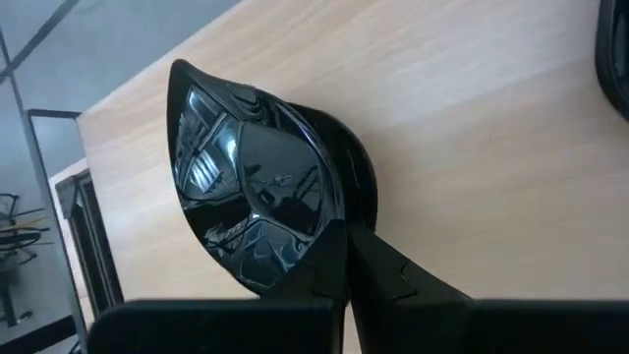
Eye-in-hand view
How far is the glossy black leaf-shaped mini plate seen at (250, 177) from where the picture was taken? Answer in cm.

Around 13.1 centimeters.

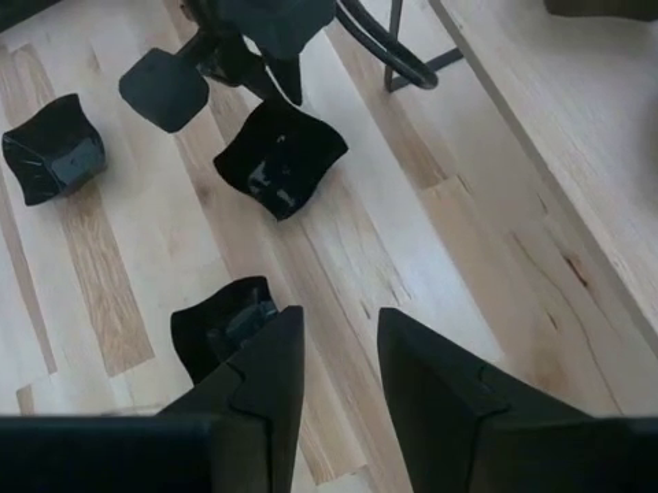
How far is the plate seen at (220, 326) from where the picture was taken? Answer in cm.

Around 35.7 centimeters.

